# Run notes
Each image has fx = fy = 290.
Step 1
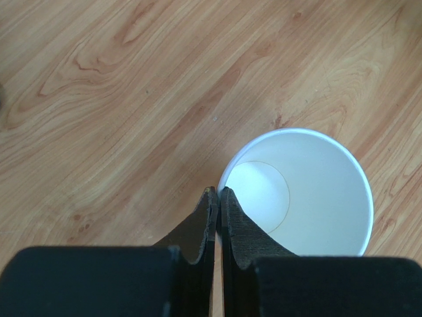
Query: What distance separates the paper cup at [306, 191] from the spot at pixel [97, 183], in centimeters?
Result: About 17.2 cm.
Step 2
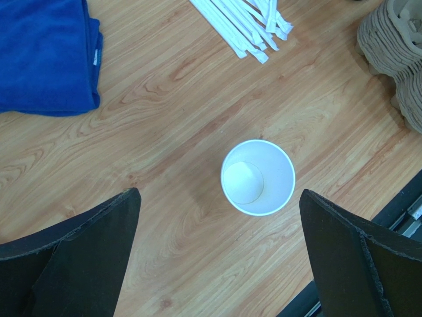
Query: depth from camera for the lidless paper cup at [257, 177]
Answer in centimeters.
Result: About 41.8 cm.
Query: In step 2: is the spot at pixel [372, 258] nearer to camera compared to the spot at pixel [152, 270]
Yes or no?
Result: Yes.
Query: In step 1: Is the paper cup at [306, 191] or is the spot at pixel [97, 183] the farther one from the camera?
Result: The spot at pixel [97, 183].
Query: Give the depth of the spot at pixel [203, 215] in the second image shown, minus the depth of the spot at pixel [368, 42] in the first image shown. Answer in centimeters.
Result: 12.2 cm.
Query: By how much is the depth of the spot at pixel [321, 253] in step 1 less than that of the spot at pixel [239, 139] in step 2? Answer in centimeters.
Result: 25.8 cm.
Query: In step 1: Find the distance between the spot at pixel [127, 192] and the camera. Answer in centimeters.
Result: About 25.0 cm.
